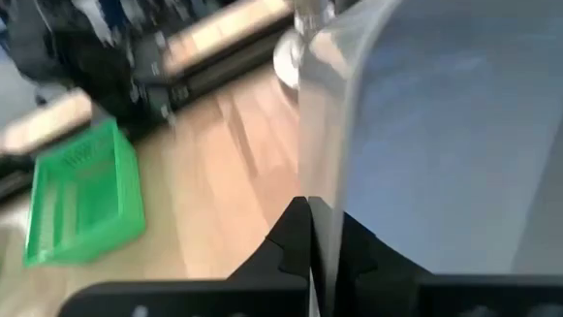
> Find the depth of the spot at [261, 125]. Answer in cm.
38.9 cm
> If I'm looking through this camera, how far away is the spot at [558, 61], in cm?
13.9 cm
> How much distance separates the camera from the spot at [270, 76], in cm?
43.5 cm
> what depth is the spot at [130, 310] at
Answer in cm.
3.4 cm
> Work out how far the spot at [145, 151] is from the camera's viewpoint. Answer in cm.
42.6 cm
